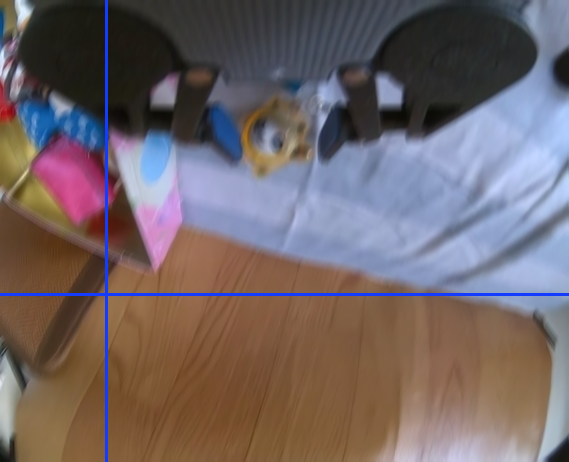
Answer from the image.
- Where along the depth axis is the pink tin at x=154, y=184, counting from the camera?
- 18 centimeters
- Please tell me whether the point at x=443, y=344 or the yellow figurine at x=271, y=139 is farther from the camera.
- The point at x=443, y=344
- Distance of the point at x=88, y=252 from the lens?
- 27 centimeters
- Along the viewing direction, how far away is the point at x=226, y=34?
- 4 centimeters
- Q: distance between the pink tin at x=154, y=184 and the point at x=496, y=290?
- 41 centimeters
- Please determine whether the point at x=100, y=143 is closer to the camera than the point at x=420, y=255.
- Yes
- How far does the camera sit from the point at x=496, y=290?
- 25 centimeters
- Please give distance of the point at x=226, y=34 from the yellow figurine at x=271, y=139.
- 10 centimeters
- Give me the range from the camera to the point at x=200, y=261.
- 30 centimeters
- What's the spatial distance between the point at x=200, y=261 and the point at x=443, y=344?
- 31 centimeters
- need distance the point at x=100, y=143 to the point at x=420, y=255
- 33 centimeters
